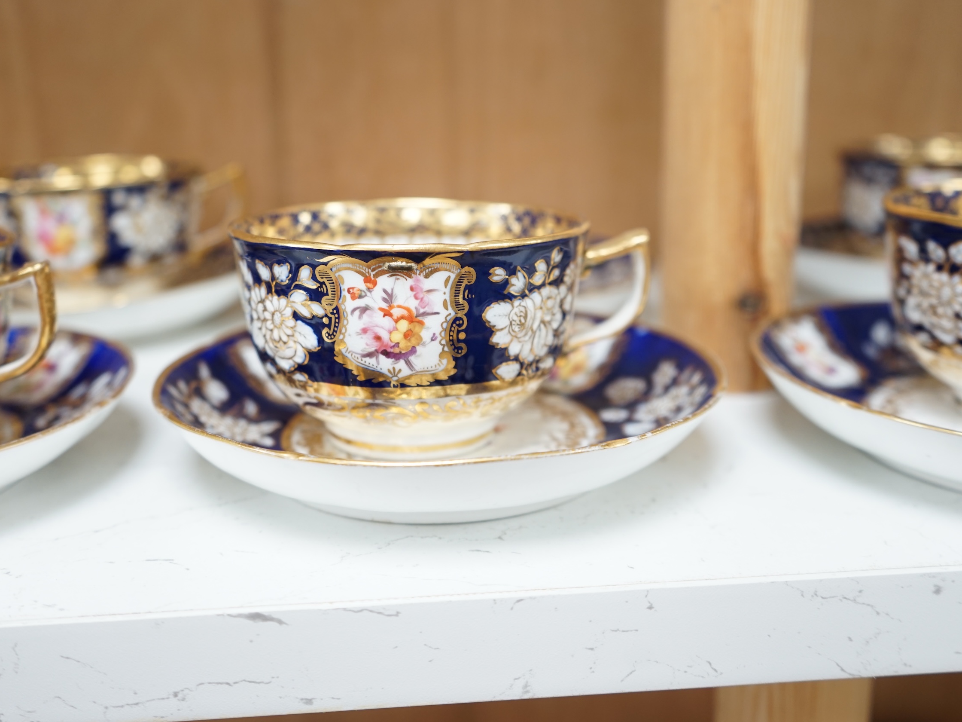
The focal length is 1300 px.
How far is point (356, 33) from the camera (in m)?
0.496
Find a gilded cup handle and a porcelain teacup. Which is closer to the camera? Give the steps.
Gilded cup handle: at (45, 328), depth ≈ 33.5 cm
Porcelain teacup: at (418, 313), depth ≈ 30.2 cm
Comparison: 30.2 < 33.5
Answer: porcelain teacup
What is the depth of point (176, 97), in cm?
50.0
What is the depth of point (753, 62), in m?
0.365
